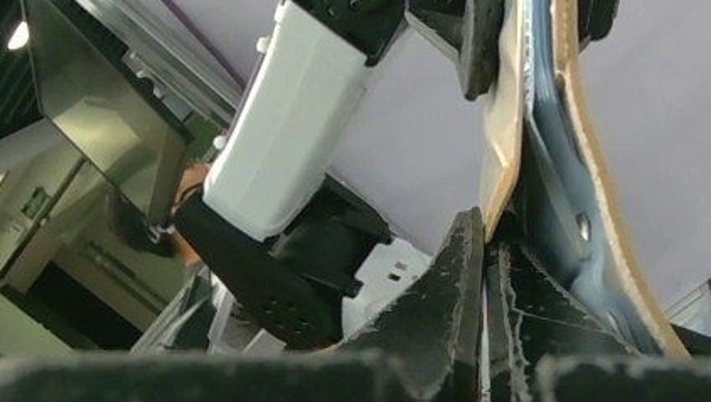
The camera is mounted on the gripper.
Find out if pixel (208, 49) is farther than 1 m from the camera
no
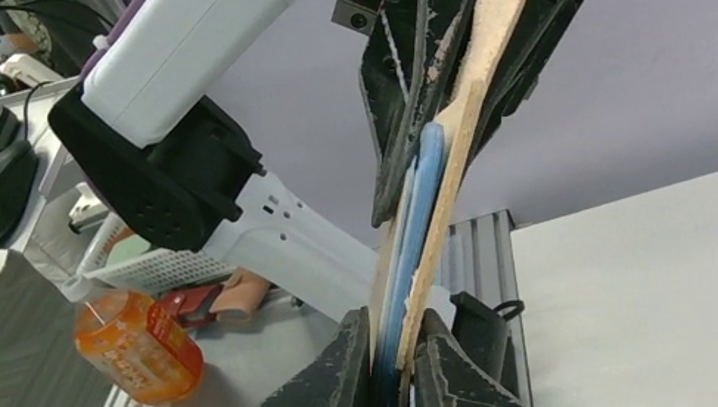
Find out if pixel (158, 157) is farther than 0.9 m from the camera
no
